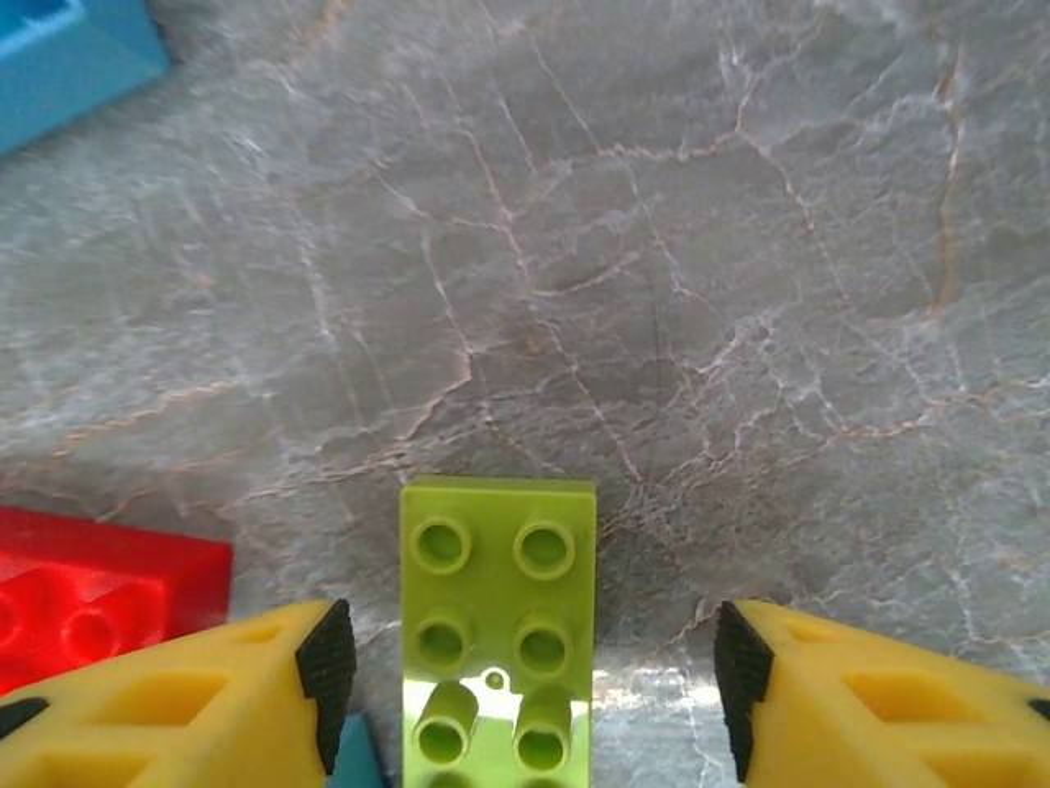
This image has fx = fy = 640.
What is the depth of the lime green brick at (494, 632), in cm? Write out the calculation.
Actual size ≈ 3.0 cm
Opposite edges: (402, 632), (593, 632)
Apparent size = 593 - 402 = 191 px
Distance = focal length * actual size / apparent size = 640 * 3.0 / 191 = 10.1 cm
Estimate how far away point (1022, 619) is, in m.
0.105
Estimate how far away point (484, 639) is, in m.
0.100
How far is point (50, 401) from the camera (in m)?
0.118
